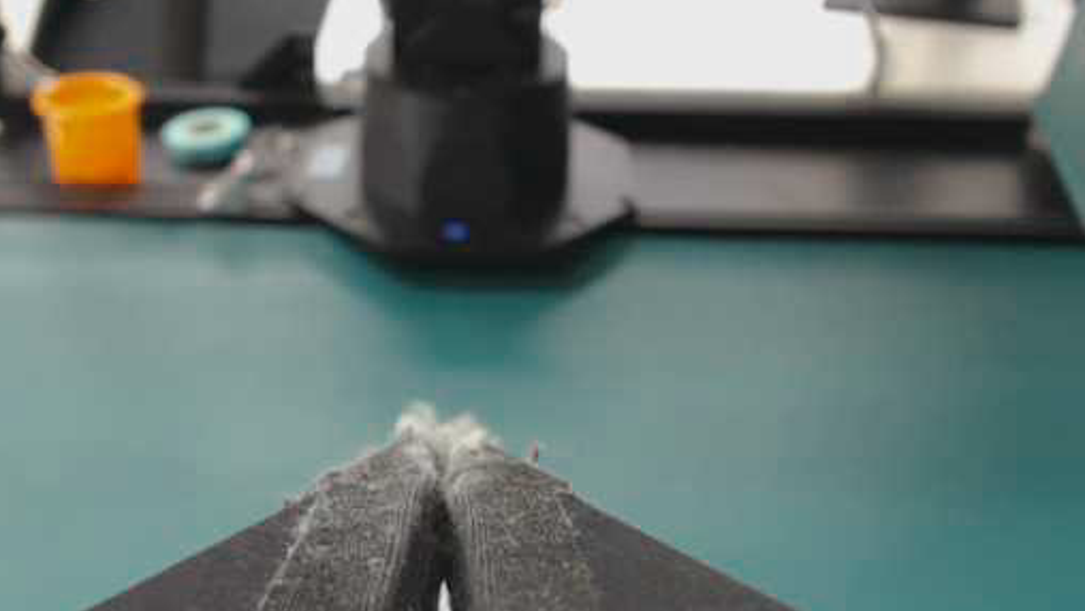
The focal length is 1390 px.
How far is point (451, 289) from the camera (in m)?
0.78
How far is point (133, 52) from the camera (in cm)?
170.9
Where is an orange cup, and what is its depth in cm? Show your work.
Position in the image: (88, 110)
Opposite edges: (43, 129), (139, 129)
Span in the image = 139 - 43 = 96 px
Physical span ≈ 6.0 cm
Distance from the camera = focal length · physical span / span in the image = 1390 · 6.0 / 96 = 86.9 cm
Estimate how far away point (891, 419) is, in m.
0.68
